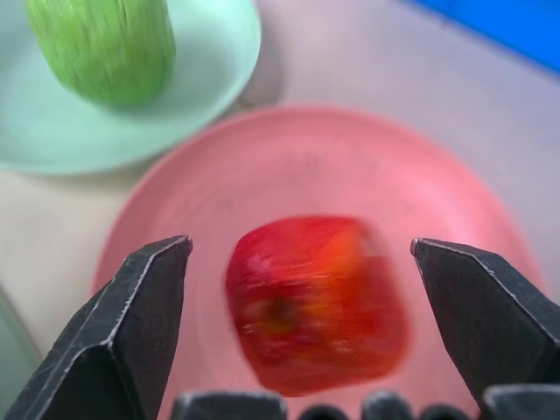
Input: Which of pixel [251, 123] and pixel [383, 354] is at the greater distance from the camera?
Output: Pixel [251, 123]
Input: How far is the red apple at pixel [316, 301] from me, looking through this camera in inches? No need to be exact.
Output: ~4 inches
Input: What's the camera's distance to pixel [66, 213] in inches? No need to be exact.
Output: ~7 inches
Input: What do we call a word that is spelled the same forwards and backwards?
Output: It is called a palindrome.
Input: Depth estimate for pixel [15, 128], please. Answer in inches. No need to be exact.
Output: ~7 inches
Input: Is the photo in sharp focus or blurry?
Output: The photo is rather blurry, with soft edges on most of the objects.
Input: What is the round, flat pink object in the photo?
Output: It is a pink plate.
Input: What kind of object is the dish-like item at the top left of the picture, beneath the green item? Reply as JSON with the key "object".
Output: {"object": "plate"}
